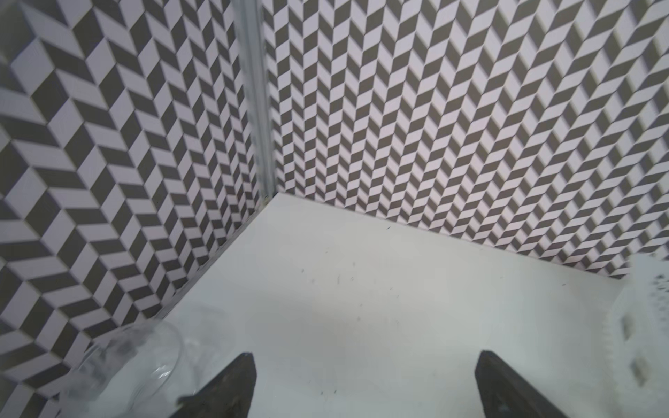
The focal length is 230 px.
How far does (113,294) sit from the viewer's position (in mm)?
287

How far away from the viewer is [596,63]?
329 millimetres

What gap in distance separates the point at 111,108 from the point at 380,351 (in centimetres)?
40.8

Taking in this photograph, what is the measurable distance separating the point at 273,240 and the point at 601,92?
22.58 inches

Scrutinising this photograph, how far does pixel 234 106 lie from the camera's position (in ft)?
1.39

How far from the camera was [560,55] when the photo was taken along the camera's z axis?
0.33m

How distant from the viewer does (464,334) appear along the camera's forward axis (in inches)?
13.92

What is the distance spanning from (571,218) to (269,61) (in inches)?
25.14

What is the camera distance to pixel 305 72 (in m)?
0.42

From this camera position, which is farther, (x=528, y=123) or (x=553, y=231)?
(x=553, y=231)

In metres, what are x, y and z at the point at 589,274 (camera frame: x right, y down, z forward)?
(0.502, 0.106, 0.489)

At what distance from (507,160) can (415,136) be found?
173mm

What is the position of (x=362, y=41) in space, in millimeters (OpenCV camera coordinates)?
(22, -272, 382)

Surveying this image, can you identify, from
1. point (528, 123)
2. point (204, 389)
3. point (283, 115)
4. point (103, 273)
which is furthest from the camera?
point (283, 115)

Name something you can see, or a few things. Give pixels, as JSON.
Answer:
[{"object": "clear glass cup", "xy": [127, 361]}]

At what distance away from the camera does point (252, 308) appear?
349 millimetres

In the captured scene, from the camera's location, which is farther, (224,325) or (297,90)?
(297,90)

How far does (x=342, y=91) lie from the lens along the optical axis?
1.412ft
